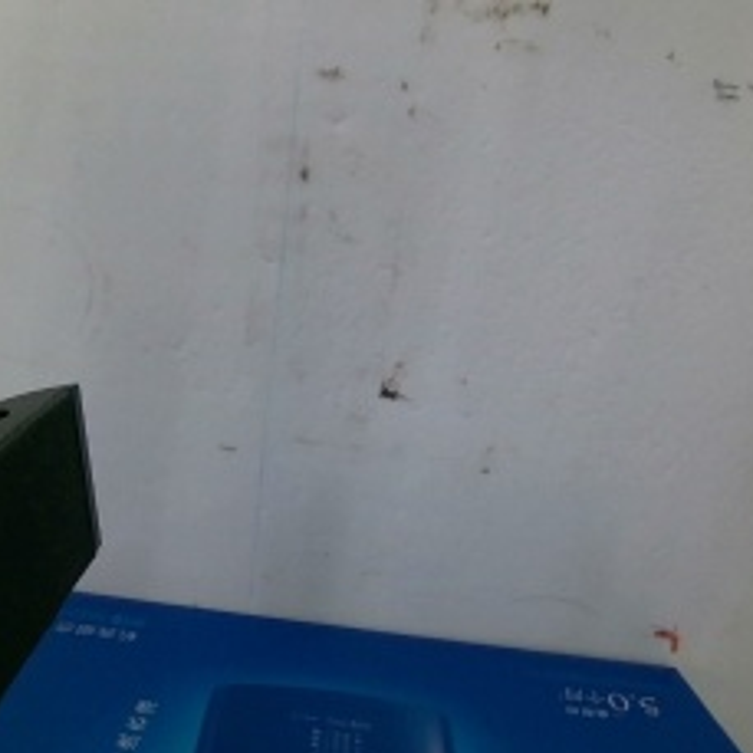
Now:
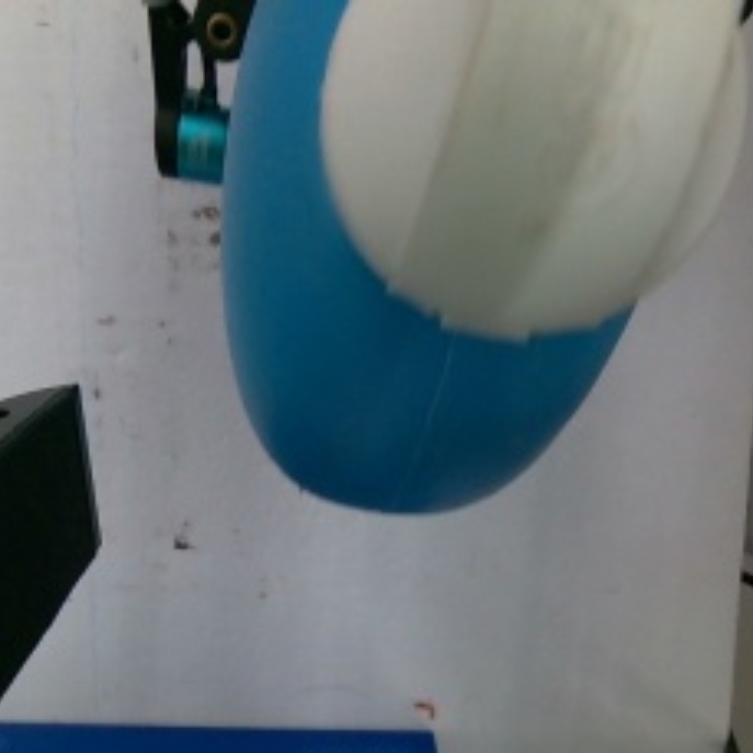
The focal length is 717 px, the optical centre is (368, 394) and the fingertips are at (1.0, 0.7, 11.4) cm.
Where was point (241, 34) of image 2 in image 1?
out of view
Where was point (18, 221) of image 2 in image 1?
out of view
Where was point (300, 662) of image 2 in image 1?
[519, 563]
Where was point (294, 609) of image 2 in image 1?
[522, 494]
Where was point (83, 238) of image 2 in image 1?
out of view
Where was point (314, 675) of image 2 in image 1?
[534, 582]
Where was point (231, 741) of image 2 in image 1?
[431, 652]
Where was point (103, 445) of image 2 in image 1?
[303, 248]
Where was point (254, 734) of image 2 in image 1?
[456, 648]
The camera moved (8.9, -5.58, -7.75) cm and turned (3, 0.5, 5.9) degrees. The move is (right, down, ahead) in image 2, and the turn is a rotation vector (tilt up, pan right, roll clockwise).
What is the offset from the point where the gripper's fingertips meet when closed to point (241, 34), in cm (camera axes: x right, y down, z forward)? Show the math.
In image 1: out of view, so can't triangulate
Depth ~ 12.0 cm
Right of the camera = (x - centre x) * depth / focal length = (241 - 368) * 12.0 / 717 = -2.1 cm
Down from the camera = (y - centre y) * depth / focal length = (34 - 394) * 12.0 / 717 = -6.0 cm
Offset = (right, down, depth) - fingertips = (-2.1, -6.0, 12.0) - (1.0, 0.7, 11.4) = (-3.1, -6.7, 0.6) cm
Is that point where the fingertips would close? no
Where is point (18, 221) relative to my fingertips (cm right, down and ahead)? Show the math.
In image 1: out of view, so can't triangulate
Depth ~ 30.1 cm
Right of the camera ~ -14.9 cm
Down from the camera ~ -7.3 cm
Offset = (right, down, depth) - fingertips = (-14.9, -7.3, 30.1) - (1.0, 0.7, 11.4) = (-15.9, -8.0, 18.7) cm
Is that point where the fingertips would close? no
